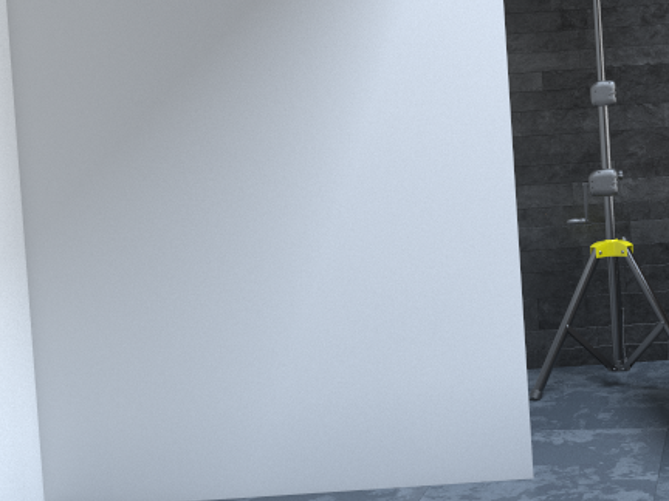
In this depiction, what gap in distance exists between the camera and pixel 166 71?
167 inches

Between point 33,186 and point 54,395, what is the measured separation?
2.13ft

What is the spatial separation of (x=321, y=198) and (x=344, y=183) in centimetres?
9

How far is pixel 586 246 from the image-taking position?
5808 millimetres

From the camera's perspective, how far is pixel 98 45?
4265mm

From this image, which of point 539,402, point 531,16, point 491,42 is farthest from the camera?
point 531,16

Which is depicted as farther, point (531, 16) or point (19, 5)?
point (531, 16)

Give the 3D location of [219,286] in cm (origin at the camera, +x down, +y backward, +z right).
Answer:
(11, -432, -35)

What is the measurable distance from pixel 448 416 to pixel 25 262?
1.39 metres

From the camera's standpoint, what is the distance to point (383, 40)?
4.18 meters

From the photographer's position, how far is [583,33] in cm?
570

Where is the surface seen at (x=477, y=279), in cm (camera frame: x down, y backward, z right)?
(9, -425, 44)

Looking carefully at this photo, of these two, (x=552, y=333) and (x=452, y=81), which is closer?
(x=452, y=81)

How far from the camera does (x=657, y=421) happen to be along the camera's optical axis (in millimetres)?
4846

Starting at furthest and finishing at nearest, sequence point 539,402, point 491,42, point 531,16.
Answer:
1. point 531,16
2. point 539,402
3. point 491,42

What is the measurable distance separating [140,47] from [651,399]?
2338mm

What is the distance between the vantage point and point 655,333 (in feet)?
17.3

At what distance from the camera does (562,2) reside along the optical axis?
224 inches

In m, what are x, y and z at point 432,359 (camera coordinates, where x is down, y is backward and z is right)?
(0.34, -4.29, 0.31)

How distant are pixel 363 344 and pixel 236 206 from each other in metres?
0.58

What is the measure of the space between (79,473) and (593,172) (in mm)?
2237

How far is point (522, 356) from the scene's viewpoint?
426 centimetres

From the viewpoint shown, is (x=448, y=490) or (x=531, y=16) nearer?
(x=448, y=490)
